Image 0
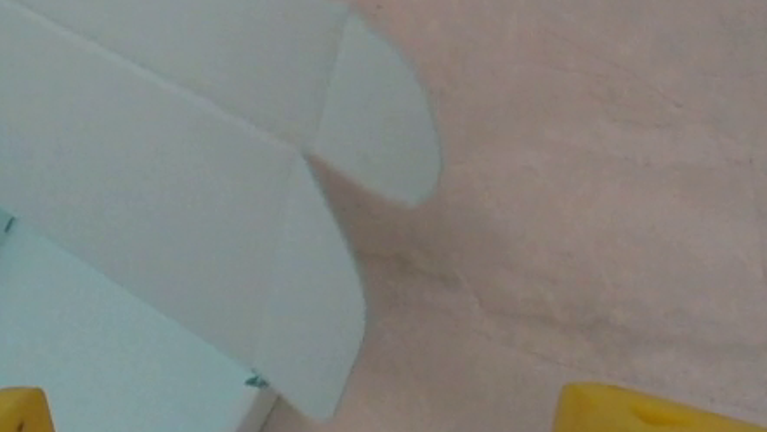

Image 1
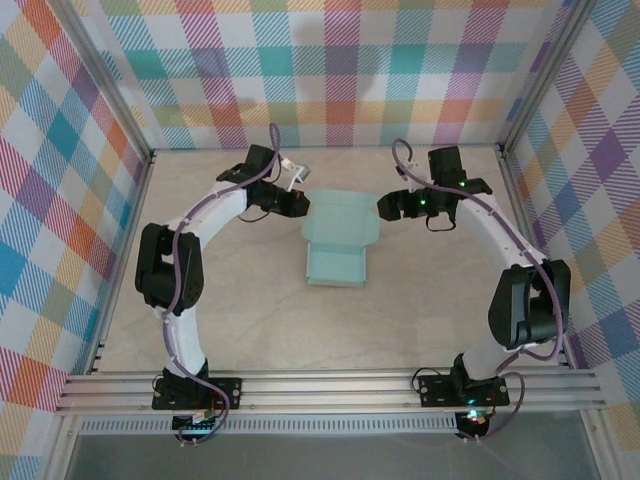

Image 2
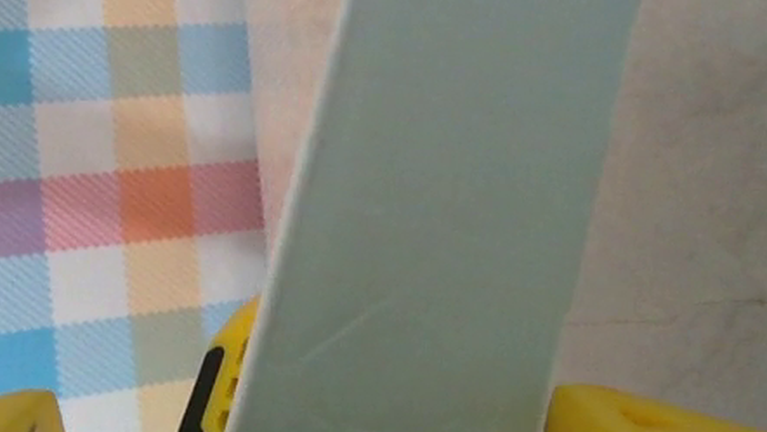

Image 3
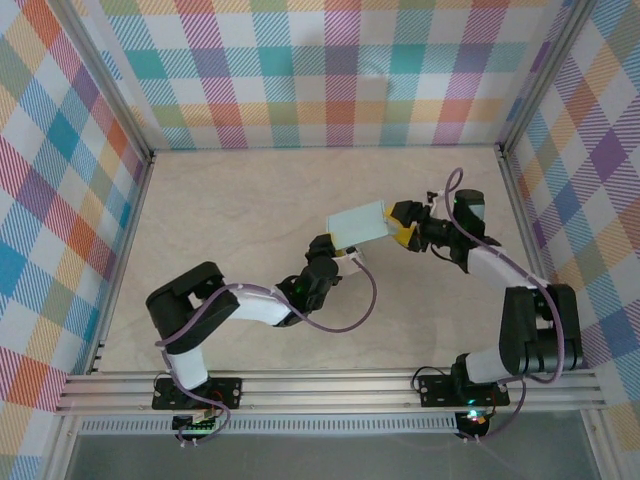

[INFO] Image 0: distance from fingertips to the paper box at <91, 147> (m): 0.137
